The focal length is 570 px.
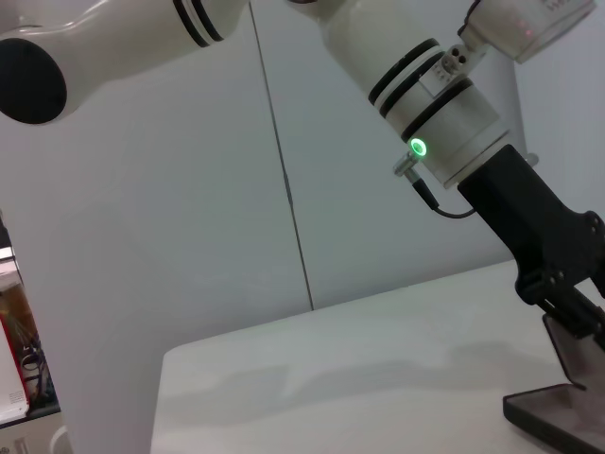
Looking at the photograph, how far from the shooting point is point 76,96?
0.41m

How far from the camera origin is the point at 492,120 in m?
0.41

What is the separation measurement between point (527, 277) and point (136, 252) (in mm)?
568

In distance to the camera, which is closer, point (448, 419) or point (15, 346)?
point (448, 419)

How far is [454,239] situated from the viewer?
0.90 m

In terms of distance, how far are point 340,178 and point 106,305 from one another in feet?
1.26

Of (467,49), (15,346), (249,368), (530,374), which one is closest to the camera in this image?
(467,49)

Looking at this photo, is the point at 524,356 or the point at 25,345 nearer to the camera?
the point at 524,356

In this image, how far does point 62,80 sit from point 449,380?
41.9 cm

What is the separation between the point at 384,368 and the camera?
1.975ft

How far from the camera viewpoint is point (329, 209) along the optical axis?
855 mm

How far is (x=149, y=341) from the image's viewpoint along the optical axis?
2.760 ft

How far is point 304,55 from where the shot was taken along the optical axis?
81.0 cm

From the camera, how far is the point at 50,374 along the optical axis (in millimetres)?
828

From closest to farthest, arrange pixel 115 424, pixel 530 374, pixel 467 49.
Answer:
pixel 467 49
pixel 530 374
pixel 115 424

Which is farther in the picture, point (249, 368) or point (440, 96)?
point (249, 368)

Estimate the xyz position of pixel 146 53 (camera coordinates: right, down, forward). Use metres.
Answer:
(-0.118, -0.127, 0.418)

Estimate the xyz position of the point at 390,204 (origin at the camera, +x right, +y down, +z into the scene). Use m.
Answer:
(0.125, -0.036, 0.870)

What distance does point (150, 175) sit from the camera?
31.70 inches

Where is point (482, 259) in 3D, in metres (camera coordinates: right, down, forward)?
(0.276, 0.050, 0.913)

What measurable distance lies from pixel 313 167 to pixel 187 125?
0.618 ft

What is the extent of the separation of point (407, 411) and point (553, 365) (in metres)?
0.15
